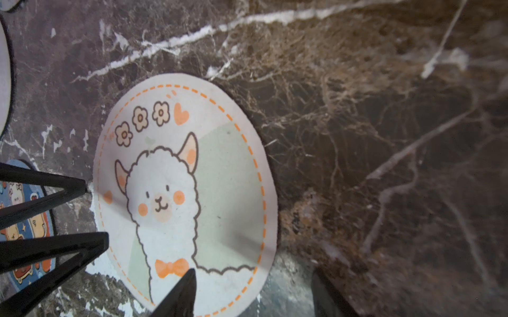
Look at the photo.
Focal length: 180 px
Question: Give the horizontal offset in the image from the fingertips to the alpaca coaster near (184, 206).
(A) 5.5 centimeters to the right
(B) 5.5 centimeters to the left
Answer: (B)

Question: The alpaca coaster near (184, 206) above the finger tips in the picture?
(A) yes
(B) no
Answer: (A)

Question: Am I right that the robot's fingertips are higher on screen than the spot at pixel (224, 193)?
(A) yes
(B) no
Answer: (B)

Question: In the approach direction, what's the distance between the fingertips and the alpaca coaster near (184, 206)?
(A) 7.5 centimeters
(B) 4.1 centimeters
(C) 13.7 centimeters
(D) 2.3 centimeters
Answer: (B)

